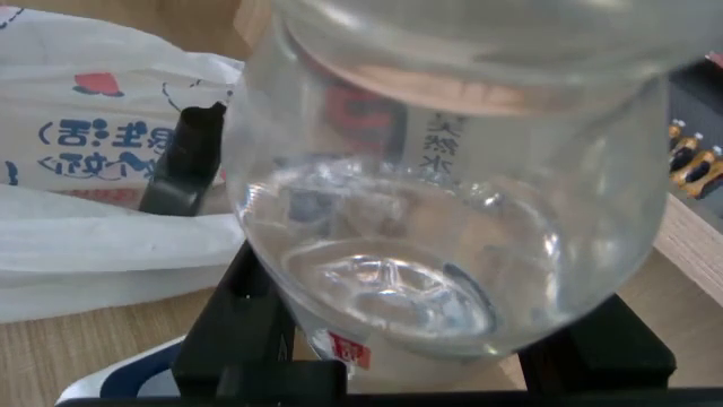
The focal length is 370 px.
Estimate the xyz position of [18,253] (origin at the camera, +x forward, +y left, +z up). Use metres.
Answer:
(0.202, 0.188, -0.030)

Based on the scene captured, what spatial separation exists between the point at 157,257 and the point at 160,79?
15.9 centimetres

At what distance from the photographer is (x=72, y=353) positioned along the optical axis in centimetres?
23.6

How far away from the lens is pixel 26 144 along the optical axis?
26.4 centimetres

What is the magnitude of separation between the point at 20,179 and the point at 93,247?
0.388 feet

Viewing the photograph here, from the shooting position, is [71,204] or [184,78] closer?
[71,204]

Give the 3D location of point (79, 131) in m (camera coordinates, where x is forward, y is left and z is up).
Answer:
(0.281, 0.215, 0.053)

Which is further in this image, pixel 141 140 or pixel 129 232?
pixel 141 140

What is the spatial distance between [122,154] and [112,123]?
2.7 cm

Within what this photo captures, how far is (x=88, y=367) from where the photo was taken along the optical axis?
0.769 feet

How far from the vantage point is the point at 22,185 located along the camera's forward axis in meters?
0.28

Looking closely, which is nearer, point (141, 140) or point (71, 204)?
point (71, 204)

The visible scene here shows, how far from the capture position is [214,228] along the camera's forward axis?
26.1 cm

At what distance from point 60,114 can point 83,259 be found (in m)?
0.12

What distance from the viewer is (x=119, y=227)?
224 millimetres

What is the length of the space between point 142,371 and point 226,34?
1.675 feet

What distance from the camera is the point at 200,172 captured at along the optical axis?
0.27 m

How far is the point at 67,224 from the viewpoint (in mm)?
210

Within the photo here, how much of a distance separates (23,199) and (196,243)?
94 mm

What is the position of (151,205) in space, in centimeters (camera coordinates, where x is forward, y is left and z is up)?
(26.7, 15.0, -0.3)

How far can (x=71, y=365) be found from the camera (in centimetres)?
23.1
